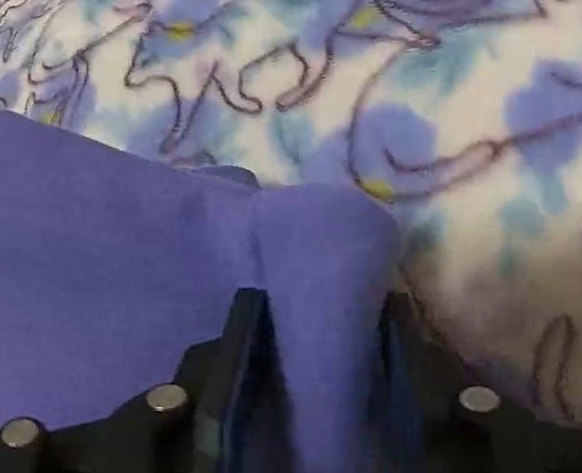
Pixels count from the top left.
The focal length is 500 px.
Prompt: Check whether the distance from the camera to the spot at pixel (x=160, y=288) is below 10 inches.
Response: Yes.

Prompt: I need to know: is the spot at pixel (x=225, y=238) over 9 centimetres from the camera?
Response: Yes.

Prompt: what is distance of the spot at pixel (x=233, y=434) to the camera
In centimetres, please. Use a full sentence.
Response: The distance between the lens and the spot at pixel (x=233, y=434) is 7.8 centimetres.

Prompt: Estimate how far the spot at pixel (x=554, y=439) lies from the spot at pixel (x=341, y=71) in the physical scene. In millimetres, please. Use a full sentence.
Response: The vector from the spot at pixel (x=341, y=71) to the spot at pixel (x=554, y=439) has a length of 143 millimetres.

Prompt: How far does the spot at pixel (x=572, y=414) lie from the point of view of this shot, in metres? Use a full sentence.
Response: The distance between the lens and the spot at pixel (x=572, y=414) is 0.108 metres.

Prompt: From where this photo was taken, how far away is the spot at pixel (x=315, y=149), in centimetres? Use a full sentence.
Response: From where the picture was taken, the spot at pixel (x=315, y=149) is about 16.9 centimetres away.

